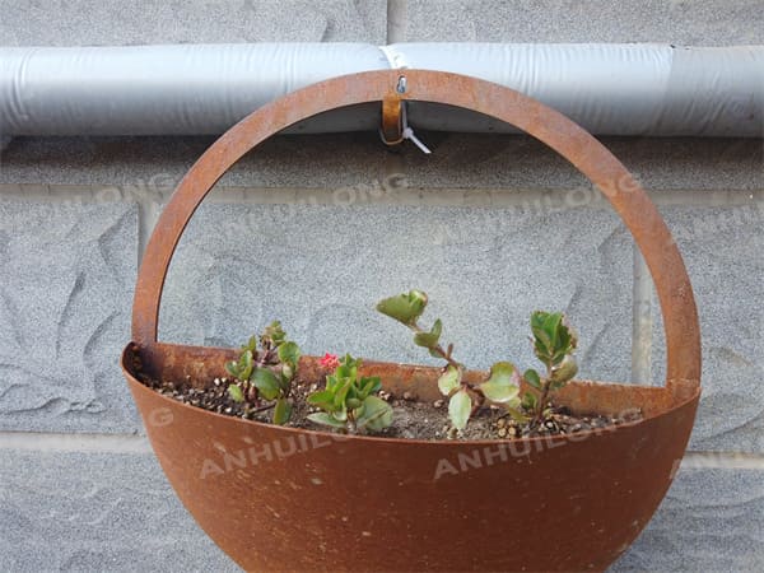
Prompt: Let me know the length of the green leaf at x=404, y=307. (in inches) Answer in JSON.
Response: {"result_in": 1.4}

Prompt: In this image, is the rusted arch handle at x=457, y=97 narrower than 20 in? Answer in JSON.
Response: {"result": true}

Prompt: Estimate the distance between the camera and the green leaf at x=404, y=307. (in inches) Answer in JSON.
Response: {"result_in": 30.0}

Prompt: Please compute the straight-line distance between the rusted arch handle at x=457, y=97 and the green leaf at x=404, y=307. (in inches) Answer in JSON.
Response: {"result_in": 7.6}

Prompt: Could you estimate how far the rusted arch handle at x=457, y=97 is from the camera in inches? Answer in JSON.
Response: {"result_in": 33.0}

